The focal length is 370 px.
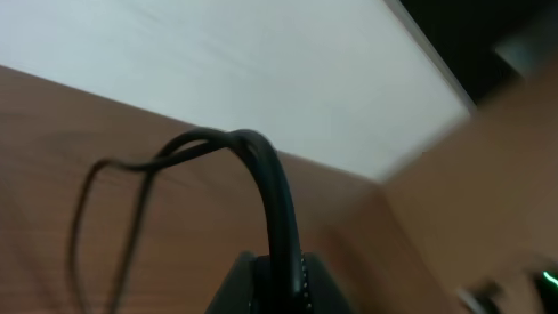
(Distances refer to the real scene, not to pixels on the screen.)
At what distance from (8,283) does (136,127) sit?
27.4cm

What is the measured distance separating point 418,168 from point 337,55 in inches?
24.94

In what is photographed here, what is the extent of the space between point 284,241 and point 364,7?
1.905ft

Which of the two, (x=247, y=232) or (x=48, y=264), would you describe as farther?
(x=247, y=232)

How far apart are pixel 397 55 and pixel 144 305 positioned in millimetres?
618

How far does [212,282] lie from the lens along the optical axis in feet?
1.495

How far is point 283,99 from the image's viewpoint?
689 mm

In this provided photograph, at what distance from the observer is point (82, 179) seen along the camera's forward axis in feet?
1.334

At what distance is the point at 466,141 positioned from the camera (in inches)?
42.17

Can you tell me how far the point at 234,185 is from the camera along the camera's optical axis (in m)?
0.621

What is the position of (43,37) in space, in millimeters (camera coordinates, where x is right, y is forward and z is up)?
(-269, 413, 137)

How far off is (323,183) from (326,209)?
0.094m

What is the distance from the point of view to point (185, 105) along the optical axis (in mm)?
596

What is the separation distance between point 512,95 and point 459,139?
0.601 feet

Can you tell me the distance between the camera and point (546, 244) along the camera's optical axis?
921 millimetres

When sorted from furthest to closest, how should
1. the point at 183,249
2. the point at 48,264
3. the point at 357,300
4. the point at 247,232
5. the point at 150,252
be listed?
the point at 357,300 > the point at 247,232 > the point at 183,249 > the point at 150,252 > the point at 48,264

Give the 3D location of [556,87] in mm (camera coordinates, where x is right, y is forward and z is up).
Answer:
(721, 947, 181)

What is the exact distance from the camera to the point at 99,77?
48.8 centimetres

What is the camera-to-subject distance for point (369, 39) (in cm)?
65.1

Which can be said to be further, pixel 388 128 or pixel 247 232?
pixel 388 128

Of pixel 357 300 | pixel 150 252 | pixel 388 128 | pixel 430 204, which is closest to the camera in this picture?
pixel 150 252

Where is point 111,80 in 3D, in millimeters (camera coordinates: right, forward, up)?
(-229, 499, 105)

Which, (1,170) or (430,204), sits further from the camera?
(430,204)
